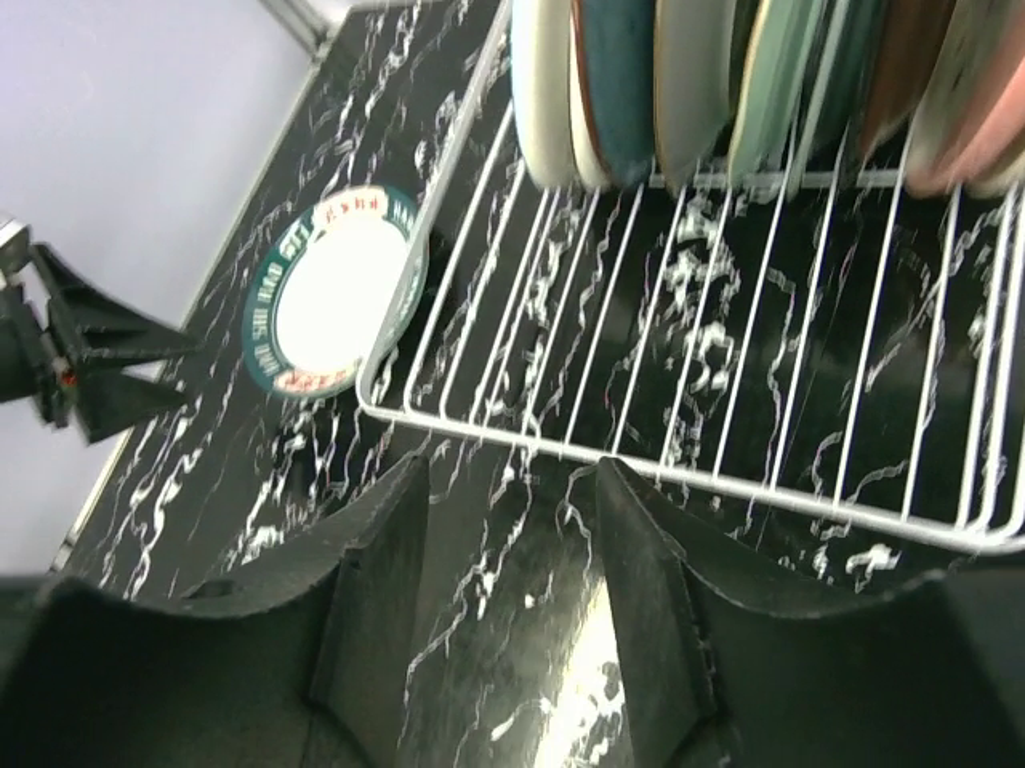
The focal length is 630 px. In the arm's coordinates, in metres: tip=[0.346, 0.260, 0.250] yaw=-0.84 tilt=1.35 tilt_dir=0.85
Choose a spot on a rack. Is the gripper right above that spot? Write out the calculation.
Rack: pixel (984, 520)
Spot straight below the gripper: (711, 592)
Gap right in the image ~ 0.128 m
Gap up in the image ~ 0.022 m
Image right, in the arm's axes = (cos(yaw), sin(yaw)) = (cos(-0.84), sin(-0.84)) = (0.667, -0.745)
Image up, in the arm's axes = (-sin(yaw), cos(yaw)) = (0.745, 0.667)
Move = gap right * image right + gap up * image up = 0.128 * (0.667, -0.745) + 0.022 * (0.745, 0.667) = (0.102, -0.081) m
New position = tip + move = (0.346, 0.260) + (0.102, -0.081) = (0.448, 0.179) m
Distance to move = sqrt(0.102**2 + (-0.081)**2) = 0.130 m
Lined up (within 0.02 m)? 0.130 >= 0.02, so no
